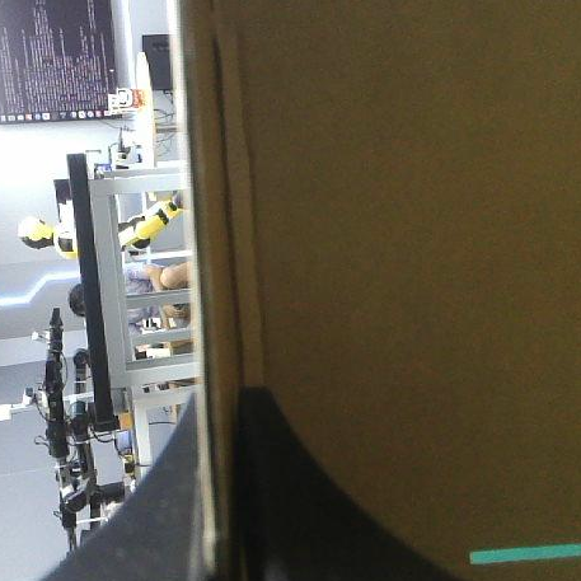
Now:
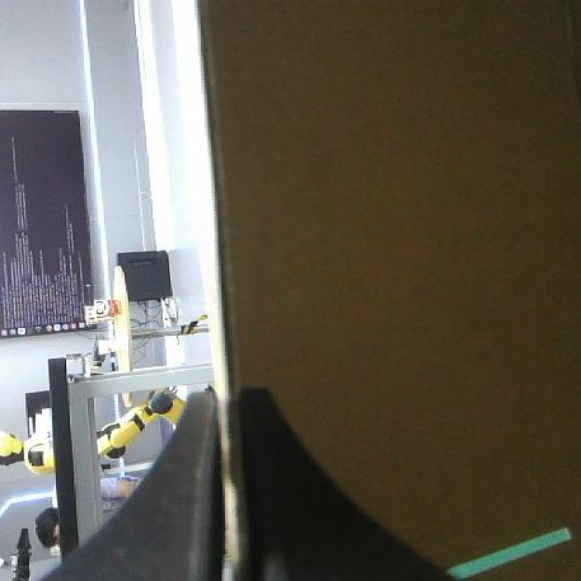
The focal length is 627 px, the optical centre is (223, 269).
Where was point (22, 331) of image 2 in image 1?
[46, 116]
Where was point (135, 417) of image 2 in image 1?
[159, 212]
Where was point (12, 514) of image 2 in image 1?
[47, 290]
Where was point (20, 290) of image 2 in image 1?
[42, 72]
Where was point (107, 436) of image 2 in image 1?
[132, 228]
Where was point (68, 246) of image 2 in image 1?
[89, 24]
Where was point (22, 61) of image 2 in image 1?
out of view
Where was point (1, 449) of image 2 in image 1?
[32, 234]
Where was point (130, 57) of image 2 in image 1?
out of view
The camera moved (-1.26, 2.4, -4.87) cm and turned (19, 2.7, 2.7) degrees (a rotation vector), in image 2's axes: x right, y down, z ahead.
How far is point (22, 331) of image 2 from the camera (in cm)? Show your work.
Same point in image 1: (46, 116)
Lens distortion: small
Corrected for the turn = (46, 116) rotated by (-19, -2.7, -2.7) degrees = (16, 335)
Parallax in x = 16 - 22 = -6 px, too small to triangulate
Depth ≈ 326.7 cm
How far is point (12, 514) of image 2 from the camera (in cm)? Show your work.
Same point in image 1: (47, 290)
Lens distortion: small
Corrected for the turn = (47, 290) rotated by (-19, -2.7, -2.7) degrees = (7, 521)
Parallax in y = 521 - 514 = 7 px, too small to triangulate
Depth ≈ 325.3 cm
